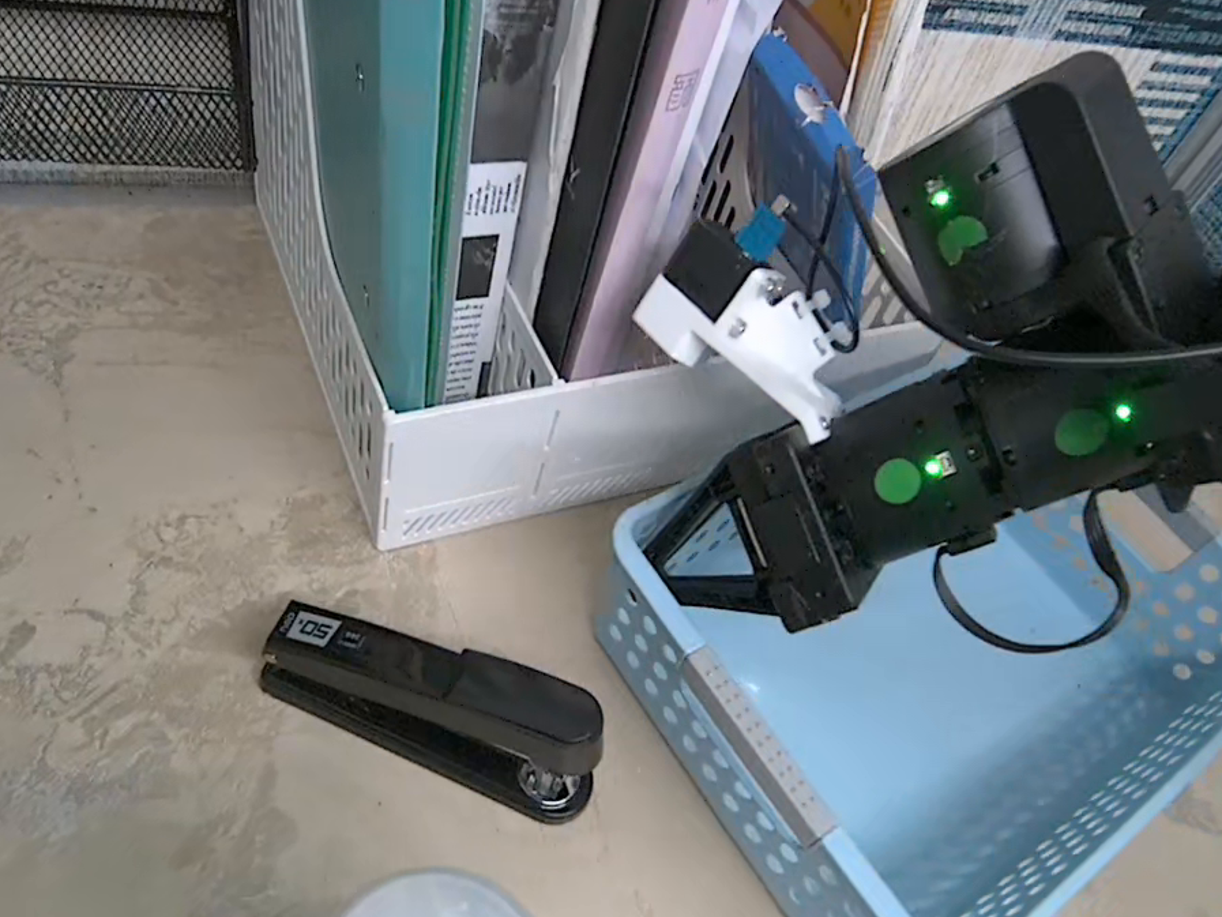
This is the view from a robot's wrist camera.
ok so the black stapler near 497,725 and the blue basket near 924,777, which one is further away from the camera in this shot
(1) the blue basket
(2) the black stapler
1
Guess the length of the black stapler near 497,725.
(1) 5.2 centimeters
(2) 23.9 centimeters
(3) 14.3 centimeters
(4) 8.6 centimeters
3
